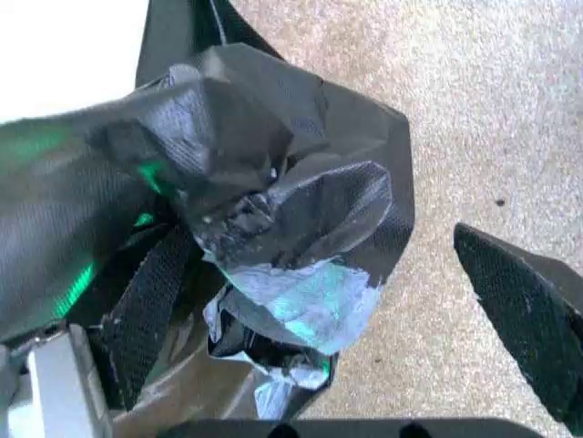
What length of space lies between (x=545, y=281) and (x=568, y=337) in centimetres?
1.1

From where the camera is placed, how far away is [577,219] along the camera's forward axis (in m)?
0.28

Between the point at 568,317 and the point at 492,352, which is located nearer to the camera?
the point at 568,317

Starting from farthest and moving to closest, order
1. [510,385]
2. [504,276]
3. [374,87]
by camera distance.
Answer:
[374,87]
[510,385]
[504,276]

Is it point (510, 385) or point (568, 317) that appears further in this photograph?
point (510, 385)

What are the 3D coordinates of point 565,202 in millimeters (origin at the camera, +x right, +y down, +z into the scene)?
(270, -14, 284)

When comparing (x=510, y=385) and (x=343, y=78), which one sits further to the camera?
(x=343, y=78)

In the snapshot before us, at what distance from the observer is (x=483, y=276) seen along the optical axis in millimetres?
100

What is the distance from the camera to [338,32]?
1.292ft

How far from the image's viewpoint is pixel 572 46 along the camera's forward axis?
0.29 meters

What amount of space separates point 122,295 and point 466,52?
38.6cm

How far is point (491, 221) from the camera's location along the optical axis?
0.31 metres

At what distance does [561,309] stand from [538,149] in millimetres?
302

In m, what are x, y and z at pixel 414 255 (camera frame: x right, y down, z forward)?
(0.143, 0.029, 0.332)

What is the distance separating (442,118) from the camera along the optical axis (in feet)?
1.10

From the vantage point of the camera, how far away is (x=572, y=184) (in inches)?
11.14

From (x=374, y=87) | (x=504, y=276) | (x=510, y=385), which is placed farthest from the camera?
(x=374, y=87)

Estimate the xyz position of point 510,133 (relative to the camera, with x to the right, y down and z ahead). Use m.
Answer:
(0.235, -0.069, 0.307)

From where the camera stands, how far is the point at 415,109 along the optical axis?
34.8 centimetres

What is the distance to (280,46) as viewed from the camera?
42.8 cm

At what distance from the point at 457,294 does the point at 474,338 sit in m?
0.04

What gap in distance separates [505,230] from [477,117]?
9.6 cm

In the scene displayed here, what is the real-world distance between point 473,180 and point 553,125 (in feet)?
0.26
